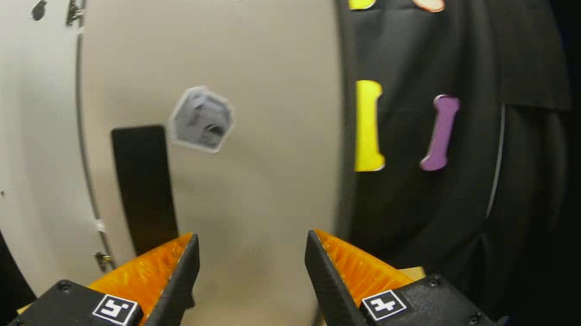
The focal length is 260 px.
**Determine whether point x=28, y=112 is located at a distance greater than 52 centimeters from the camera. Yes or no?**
no

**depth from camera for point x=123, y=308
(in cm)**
6.1 centimeters

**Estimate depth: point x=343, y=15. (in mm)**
251 millimeters

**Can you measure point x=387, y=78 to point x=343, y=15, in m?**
0.578 meters

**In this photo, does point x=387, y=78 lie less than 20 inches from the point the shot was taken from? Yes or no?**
no

